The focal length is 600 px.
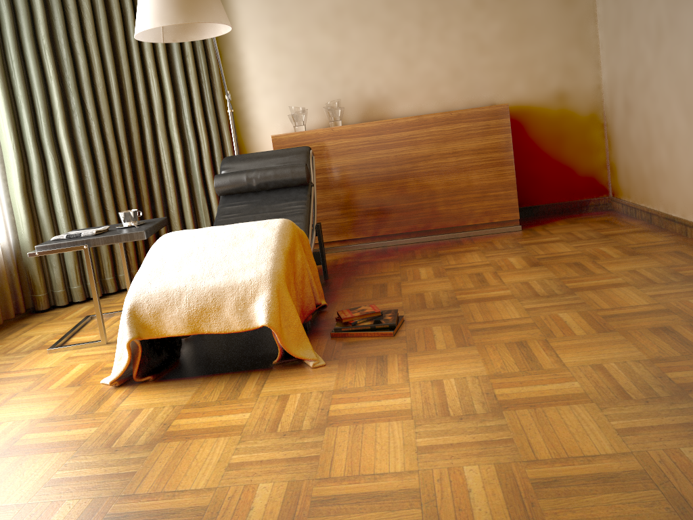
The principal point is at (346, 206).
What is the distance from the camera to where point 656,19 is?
3511 mm

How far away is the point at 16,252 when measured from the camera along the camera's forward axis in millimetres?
3641

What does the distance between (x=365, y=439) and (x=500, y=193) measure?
2.82 metres

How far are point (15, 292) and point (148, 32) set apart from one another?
1822mm

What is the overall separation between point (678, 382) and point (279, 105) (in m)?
3.52

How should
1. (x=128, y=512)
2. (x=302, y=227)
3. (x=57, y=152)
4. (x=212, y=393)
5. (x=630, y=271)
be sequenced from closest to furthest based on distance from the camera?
(x=128, y=512) < (x=212, y=393) < (x=630, y=271) < (x=302, y=227) < (x=57, y=152)

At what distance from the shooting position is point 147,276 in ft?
7.74

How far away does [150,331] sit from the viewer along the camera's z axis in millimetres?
2259

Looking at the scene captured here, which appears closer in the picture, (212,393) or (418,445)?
(418,445)

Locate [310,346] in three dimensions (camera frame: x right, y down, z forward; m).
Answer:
(-0.14, 0.54, 2.30)

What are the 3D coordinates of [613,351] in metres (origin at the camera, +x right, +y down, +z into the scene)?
(0.91, 0.50, 2.04)

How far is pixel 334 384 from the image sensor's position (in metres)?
2.08

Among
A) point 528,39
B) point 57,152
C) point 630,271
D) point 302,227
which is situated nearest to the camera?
point 630,271

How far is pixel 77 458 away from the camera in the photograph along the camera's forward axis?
1797 mm

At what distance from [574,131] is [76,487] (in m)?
4.04

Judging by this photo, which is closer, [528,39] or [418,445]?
[418,445]

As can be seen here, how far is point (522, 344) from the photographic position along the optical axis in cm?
221

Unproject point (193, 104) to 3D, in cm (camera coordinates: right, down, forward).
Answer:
(-111, -74, 434)

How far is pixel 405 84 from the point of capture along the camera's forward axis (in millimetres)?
4575

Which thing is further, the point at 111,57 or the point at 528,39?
the point at 528,39

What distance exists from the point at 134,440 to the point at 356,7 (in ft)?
11.7

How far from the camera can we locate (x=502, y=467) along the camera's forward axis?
1.47 m

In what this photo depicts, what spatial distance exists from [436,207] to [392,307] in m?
1.52
